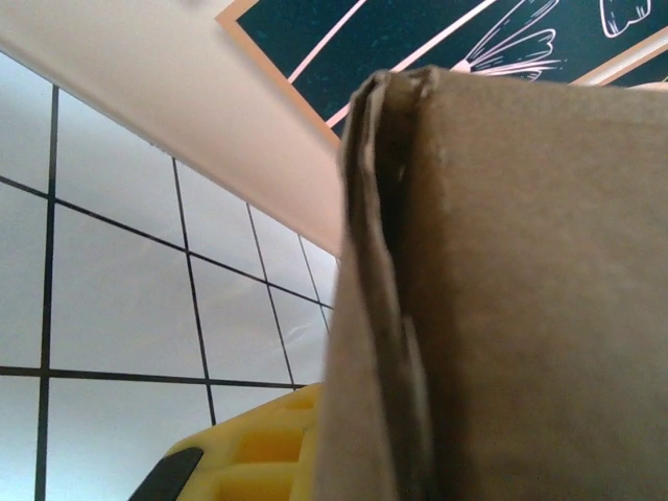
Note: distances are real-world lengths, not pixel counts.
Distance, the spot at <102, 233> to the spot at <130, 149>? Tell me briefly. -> 9.1 cm or so.
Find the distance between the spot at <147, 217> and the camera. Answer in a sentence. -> I'd say 29.1 cm.
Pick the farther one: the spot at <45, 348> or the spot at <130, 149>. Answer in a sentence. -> That would be the spot at <130, 149>.
